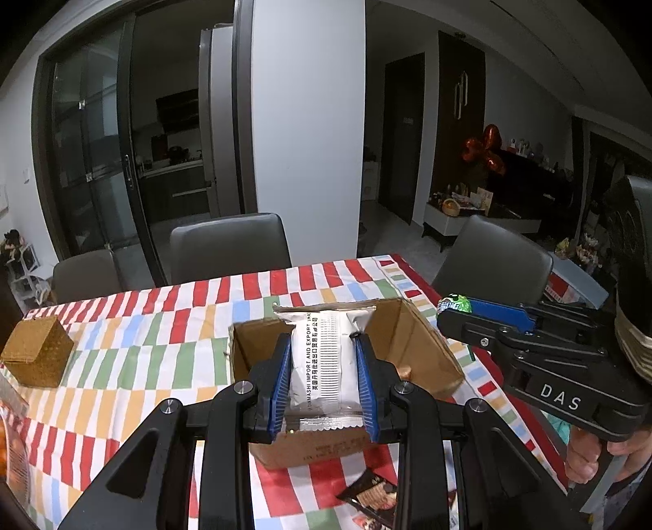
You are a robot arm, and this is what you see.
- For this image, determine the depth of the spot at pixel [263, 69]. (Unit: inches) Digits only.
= 35.3
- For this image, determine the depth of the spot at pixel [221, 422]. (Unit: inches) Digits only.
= 2.4
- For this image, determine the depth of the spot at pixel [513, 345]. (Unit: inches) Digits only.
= 3.6
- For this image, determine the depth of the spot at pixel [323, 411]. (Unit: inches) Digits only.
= 4.0
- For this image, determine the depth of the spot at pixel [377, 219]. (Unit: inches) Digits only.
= 118.4
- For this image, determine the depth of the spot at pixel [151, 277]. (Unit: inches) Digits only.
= 59.8
